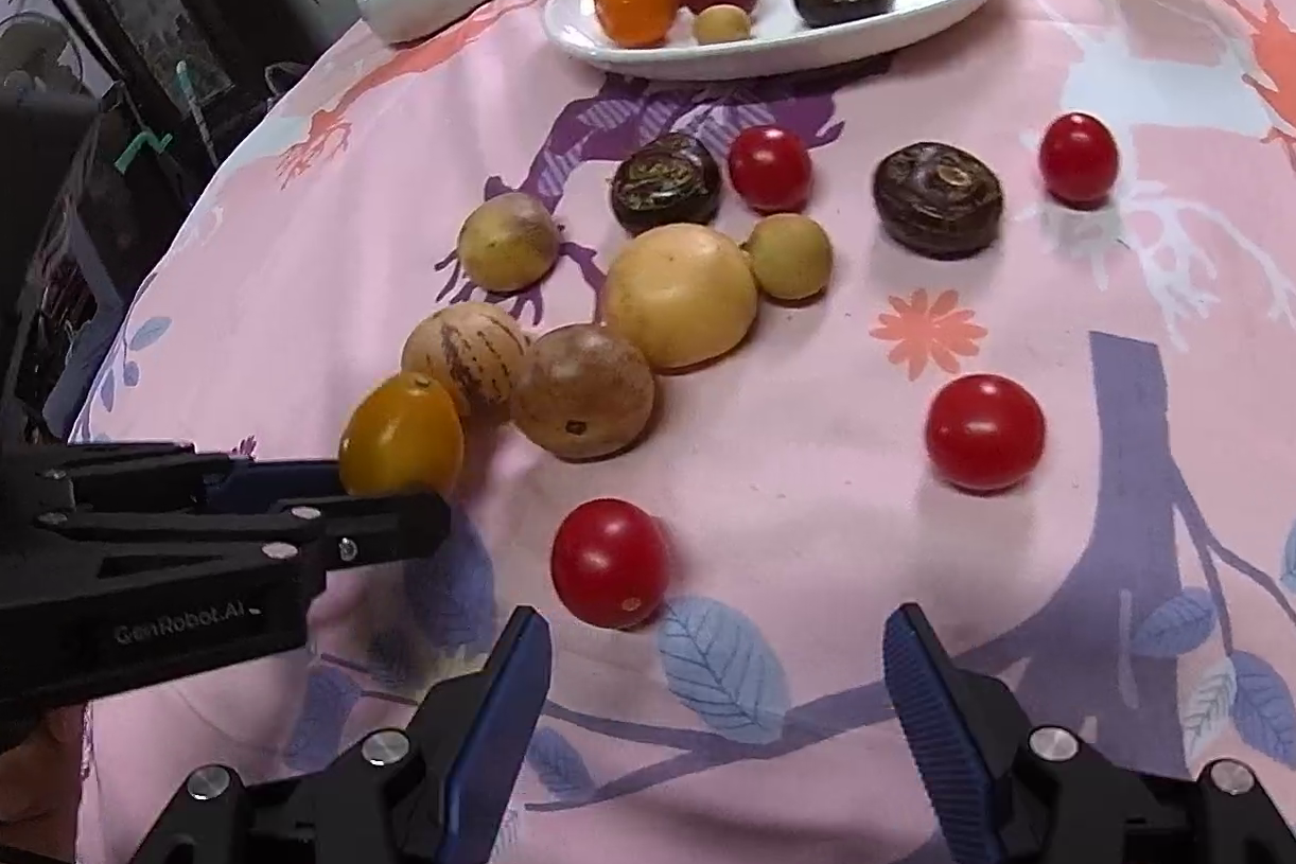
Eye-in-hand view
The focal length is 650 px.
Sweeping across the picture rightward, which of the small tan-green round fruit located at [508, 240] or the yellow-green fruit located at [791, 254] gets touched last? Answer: the yellow-green fruit
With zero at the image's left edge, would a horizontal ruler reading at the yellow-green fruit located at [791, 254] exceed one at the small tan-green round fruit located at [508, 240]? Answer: yes
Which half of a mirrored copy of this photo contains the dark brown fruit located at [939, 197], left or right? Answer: left
